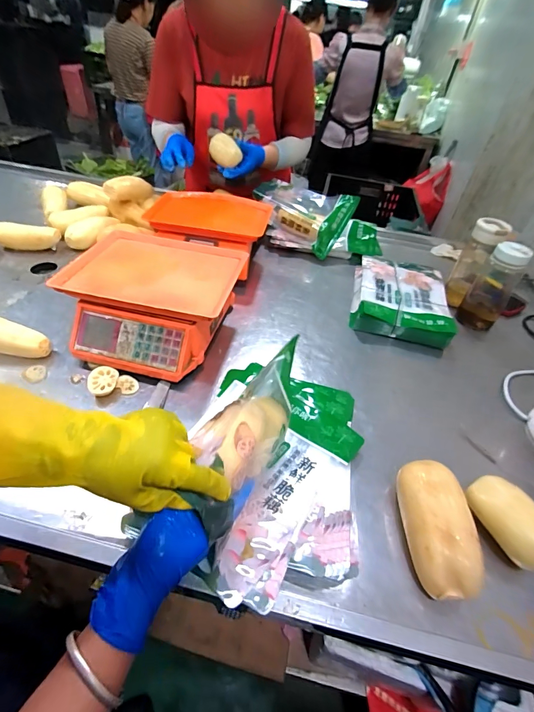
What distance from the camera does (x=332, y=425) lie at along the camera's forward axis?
55.0 cm

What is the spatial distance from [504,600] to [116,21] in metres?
2.78

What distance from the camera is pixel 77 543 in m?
0.40

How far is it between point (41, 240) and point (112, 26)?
1864mm

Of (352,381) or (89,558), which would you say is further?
(352,381)

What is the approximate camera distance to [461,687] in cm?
56.2

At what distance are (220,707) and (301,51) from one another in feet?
5.70

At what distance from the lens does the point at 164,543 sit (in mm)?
309

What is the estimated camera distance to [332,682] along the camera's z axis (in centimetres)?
74.0

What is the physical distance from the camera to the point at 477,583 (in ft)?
1.27

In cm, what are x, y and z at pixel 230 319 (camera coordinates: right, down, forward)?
(-7.9, -8.0, 76.8)

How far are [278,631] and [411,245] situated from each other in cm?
108.5

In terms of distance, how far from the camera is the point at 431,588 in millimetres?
398

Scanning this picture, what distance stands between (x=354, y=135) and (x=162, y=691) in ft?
8.43

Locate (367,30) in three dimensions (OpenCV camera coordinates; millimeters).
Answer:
(511, -1660, 1794)

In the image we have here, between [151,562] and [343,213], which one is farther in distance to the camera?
[343,213]

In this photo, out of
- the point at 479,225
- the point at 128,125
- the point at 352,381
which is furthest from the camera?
the point at 128,125

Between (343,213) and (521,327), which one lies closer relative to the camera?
(521,327)

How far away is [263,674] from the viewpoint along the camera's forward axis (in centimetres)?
73.8

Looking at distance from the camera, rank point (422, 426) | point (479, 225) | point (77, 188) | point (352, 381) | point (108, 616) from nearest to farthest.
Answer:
point (108, 616) → point (422, 426) → point (352, 381) → point (479, 225) → point (77, 188)

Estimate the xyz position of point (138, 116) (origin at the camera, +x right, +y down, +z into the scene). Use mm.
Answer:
(-765, -1427, 2091)

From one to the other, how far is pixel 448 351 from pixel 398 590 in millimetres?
484

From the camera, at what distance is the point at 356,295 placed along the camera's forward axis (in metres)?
0.85
